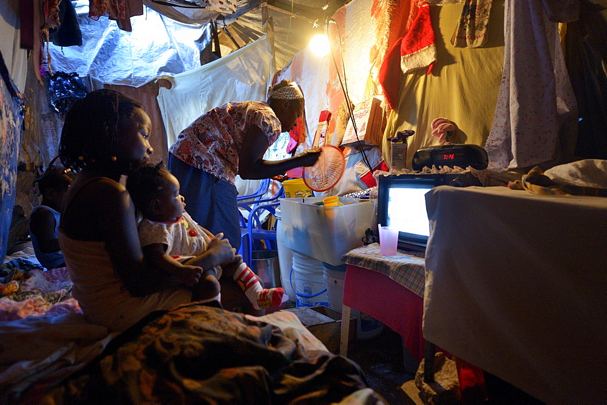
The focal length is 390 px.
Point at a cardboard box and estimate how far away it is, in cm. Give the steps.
Position in the image: (326, 325)
Endpoints: (291, 308), (355, 343)
Size in the image = √((355 - 291)² + (343 - 308)²) = 73 px
Physical size ≈ 33.8 cm
Distance = focal length · physical size / size in the image = 390 · 33.8 / 73 = 180.6 cm
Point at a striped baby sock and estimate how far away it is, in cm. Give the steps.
Position in the image: (257, 289)
Endpoints: (235, 271), (277, 305)
Size in the image = √((277 - 235)² + (305 - 271)²) = 54 px
Physical size ≈ 17.7 cm
Distance = focal length · physical size / size in the image = 390 · 17.7 / 54 = 127.8 cm
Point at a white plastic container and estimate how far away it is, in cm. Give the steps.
Position in the image: (324, 227)
Endpoints: (283, 227), (370, 226)
Size in the image = √((370 - 283)² + (227 - 226)²) = 87 px
Physical size ≈ 42.5 cm
Distance = focal length · physical size / size in the image = 390 · 42.5 / 87 = 190.5 cm
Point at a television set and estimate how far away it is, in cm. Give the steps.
Position in the image: (412, 204)
Endpoints: (383, 226), (468, 172)
Size in the image = √((468 - 383)² + (226 - 172)²) = 101 px
Physical size ≈ 41.7 cm
Distance = focal length · physical size / size in the image = 390 · 41.7 / 101 = 161.0 cm
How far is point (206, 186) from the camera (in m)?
1.64
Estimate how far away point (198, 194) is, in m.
1.63
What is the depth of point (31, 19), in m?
1.86
